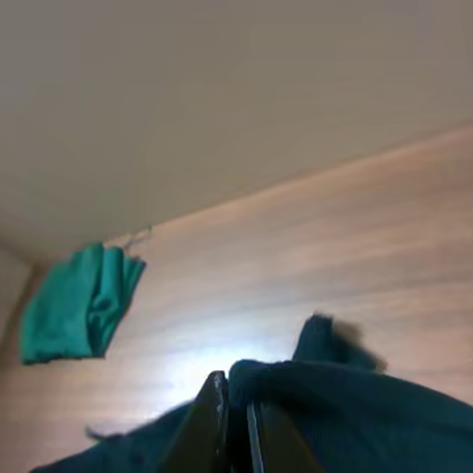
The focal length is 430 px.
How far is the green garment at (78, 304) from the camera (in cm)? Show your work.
Physical span ≈ 23.5 cm
Endpoints: (51, 359), (106, 248)
Span in pixels = √((106 - 51)² + (359 - 248)²) = 124 px
Distance from the camera = focal length × physical span / span in pixels = 430 × 23.5 / 124 = 81.5 cm
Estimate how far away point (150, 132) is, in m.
0.646
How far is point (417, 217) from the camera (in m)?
0.540
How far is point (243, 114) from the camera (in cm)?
59.7
